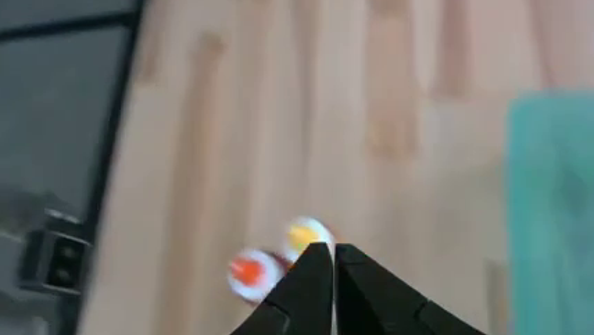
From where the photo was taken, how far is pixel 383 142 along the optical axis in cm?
36.4

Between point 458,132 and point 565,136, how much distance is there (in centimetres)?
7.4

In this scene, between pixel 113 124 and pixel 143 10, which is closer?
pixel 113 124

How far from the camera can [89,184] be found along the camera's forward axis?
422mm

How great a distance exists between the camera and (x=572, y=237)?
30.3cm

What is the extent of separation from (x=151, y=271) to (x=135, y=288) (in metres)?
0.019

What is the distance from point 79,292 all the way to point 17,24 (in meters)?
1.959

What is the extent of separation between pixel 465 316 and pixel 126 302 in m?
0.263

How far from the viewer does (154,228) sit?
386 millimetres

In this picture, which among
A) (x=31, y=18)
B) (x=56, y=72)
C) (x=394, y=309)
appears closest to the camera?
(x=394, y=309)

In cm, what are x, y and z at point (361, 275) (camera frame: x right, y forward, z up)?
(1.2, 8.6, -2.1)

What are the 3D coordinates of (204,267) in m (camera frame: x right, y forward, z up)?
(-0.074, 0.362, -0.081)

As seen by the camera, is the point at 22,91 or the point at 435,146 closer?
the point at 435,146

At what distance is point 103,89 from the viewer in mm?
1619

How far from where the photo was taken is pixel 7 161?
161.9cm

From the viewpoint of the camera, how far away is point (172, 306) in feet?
1.165

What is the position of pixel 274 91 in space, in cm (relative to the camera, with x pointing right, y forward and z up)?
(-2.0, 41.0, 6.8)

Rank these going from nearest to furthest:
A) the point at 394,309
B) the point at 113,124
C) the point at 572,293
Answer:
1. the point at 394,309
2. the point at 572,293
3. the point at 113,124

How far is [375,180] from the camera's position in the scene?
0.354 m

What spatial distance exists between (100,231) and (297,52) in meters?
0.239

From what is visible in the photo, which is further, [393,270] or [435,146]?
[435,146]

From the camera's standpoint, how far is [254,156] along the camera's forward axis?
0.389 meters

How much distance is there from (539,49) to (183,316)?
0.351m
